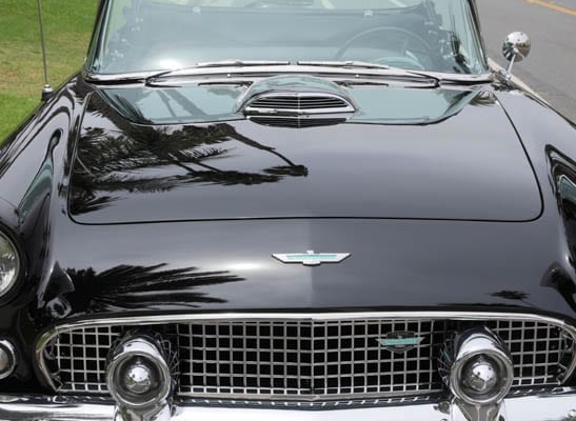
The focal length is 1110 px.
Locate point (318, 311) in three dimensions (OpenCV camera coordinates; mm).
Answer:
(76, 251, 2775)

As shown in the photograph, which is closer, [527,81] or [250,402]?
[250,402]

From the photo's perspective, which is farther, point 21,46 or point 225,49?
point 21,46

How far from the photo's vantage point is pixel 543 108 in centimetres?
412

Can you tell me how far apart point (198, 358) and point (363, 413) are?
1.49 feet

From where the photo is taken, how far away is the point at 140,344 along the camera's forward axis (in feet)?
9.13

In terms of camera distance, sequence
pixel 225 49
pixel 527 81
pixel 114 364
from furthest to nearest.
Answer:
pixel 527 81 → pixel 225 49 → pixel 114 364

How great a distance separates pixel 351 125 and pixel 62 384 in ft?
4.21

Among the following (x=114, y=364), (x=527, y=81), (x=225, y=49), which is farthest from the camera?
(x=527, y=81)

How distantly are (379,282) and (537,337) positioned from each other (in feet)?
1.54

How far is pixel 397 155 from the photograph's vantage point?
337 cm

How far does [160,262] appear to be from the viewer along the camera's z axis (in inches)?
113

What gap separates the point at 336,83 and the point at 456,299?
4.85 ft

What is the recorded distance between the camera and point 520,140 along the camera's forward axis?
360cm

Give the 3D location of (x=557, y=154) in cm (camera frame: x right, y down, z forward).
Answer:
(85, -18, 349)

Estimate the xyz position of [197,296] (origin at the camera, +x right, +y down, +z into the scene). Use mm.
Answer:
(-229, 217, 2816)

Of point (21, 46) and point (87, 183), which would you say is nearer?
point (87, 183)

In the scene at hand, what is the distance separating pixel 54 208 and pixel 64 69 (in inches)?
334

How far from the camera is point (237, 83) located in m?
4.12

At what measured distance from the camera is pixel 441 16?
4698 millimetres

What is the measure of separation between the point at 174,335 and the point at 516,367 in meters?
0.90

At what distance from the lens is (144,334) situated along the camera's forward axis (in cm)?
283

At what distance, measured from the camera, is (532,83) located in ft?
40.3
